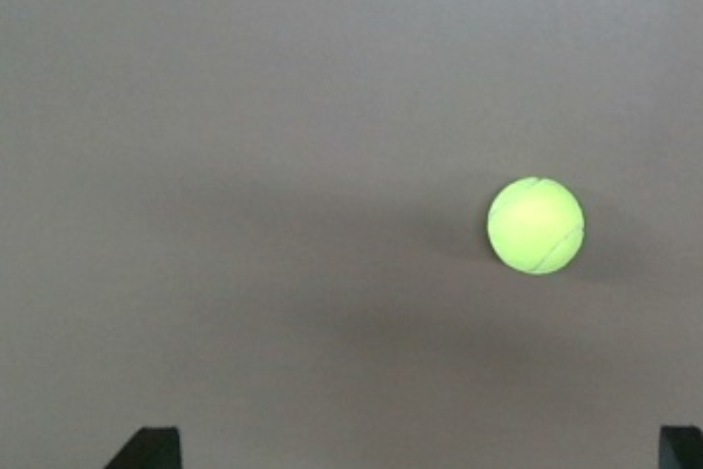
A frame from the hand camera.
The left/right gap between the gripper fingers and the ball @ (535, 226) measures five centimetres right.
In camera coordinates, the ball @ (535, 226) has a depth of fifty-four centimetres.
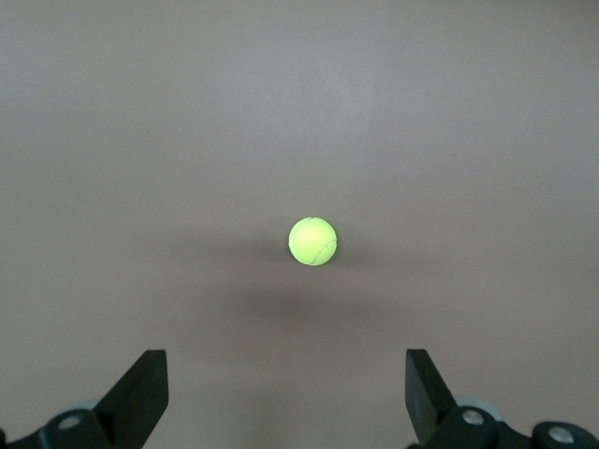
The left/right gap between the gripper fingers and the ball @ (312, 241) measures one centimetre right.
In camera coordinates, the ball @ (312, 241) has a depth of fifty-four centimetres.
